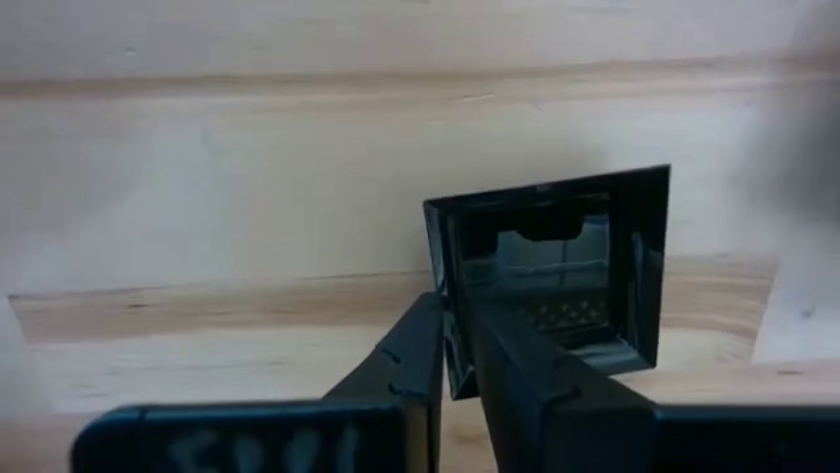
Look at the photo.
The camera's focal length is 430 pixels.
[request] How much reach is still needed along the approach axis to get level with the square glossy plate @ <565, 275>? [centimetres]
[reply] 1.3 centimeters
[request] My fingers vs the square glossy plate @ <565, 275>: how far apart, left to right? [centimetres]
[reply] 3.0 centimeters to the right
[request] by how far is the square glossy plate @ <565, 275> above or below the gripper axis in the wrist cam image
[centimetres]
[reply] 0.5 centimeters up
